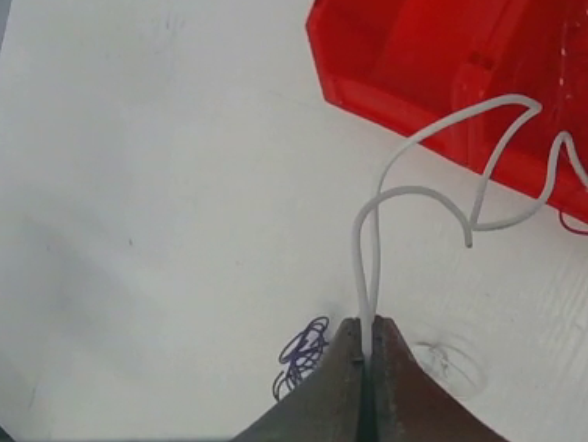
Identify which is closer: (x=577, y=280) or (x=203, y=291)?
(x=577, y=280)

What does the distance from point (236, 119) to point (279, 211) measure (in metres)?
0.091

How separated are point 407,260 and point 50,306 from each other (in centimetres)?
41.7

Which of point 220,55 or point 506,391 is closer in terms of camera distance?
point 506,391

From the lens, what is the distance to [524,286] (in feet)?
1.212

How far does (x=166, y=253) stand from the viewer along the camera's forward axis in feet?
1.854

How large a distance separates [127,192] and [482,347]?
14.54 inches

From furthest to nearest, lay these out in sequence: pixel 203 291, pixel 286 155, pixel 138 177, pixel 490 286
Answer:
1. pixel 138 177
2. pixel 203 291
3. pixel 286 155
4. pixel 490 286

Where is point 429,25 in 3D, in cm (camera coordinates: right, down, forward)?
(9.3, -13.3, 41.4)

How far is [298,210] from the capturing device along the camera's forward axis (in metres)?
0.480

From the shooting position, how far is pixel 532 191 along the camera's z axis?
0.339 metres

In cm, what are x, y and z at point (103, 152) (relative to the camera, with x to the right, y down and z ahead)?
(-18.2, -6.5, 62.4)

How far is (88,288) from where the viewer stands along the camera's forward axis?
630 mm

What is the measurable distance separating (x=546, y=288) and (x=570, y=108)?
0.110 metres

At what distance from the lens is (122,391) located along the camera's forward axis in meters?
0.593

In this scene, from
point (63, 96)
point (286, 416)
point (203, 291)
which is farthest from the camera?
point (63, 96)

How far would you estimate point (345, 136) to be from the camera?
45.7cm

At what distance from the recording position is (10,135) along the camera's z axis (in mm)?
724

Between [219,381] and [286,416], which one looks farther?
[219,381]

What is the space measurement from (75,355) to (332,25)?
1.418 ft

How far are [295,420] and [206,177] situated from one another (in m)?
0.467

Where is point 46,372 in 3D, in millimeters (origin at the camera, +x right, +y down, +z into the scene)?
(-258, 160, 666)

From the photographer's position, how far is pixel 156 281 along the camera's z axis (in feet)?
1.875
